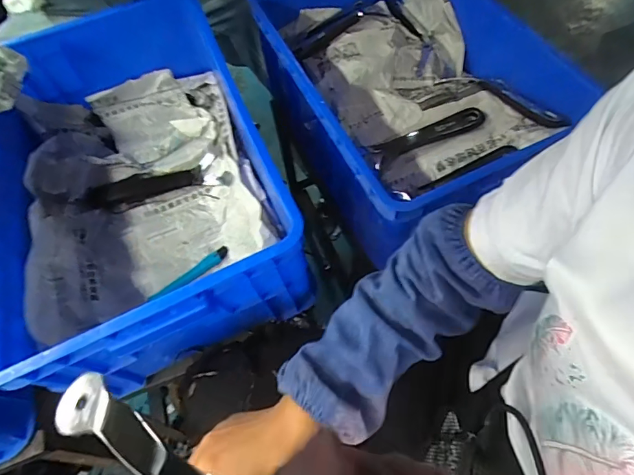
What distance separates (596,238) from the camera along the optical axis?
244 mm

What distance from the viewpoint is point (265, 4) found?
75.3 cm

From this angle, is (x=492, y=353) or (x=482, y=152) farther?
(x=482, y=152)

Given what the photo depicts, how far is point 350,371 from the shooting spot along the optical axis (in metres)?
0.377

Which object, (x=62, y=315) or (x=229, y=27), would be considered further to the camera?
(x=229, y=27)

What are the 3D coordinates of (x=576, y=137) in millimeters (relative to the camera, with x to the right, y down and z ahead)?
(165, -64, 264)

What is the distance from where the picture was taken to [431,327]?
0.376 m

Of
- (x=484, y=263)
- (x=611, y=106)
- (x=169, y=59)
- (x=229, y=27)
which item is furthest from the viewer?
(x=229, y=27)

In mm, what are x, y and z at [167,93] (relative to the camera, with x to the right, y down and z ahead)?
(-276, -268, 765)

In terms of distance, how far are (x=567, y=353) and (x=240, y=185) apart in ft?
1.538

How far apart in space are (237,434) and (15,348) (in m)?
0.263

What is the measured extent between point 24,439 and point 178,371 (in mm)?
187

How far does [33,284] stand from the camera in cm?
53.6

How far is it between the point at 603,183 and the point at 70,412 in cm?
28.7

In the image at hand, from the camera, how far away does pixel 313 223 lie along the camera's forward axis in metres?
1.248

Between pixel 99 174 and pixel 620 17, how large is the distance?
5.976 feet

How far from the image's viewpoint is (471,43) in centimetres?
70.8

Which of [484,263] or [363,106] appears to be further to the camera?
[363,106]

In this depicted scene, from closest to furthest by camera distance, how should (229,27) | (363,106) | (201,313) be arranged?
(201,313)
(363,106)
(229,27)

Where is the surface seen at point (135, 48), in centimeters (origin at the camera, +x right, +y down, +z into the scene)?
(-31.5, -32.9, 71.3)

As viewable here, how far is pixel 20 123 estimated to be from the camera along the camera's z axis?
65.4 cm

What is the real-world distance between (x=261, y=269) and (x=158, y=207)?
0.973 ft

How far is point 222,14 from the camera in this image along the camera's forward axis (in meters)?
0.868
